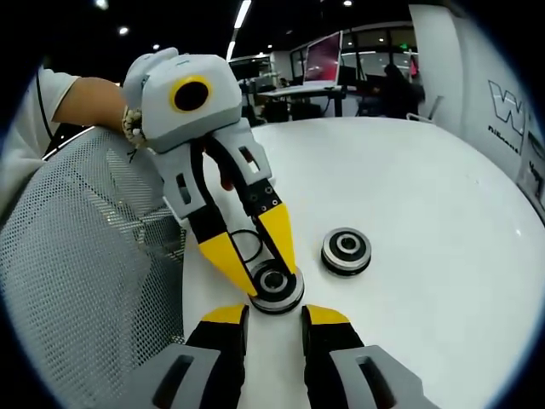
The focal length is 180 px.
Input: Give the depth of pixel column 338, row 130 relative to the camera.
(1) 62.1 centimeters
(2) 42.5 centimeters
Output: 2
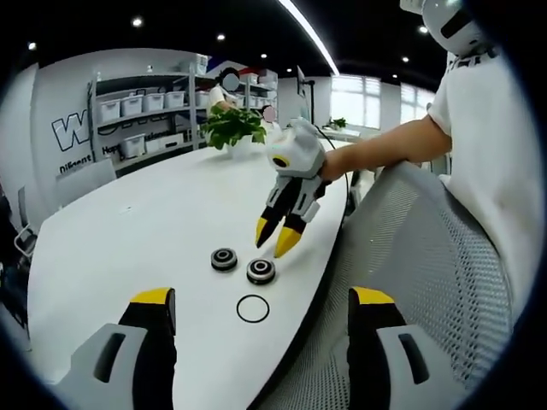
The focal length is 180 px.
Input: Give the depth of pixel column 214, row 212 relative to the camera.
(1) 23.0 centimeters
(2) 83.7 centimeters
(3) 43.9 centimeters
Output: 3
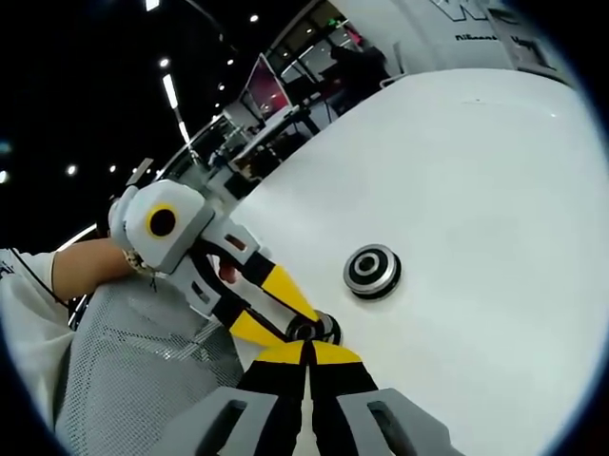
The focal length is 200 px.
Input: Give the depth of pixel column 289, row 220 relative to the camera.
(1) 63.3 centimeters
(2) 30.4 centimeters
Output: 2
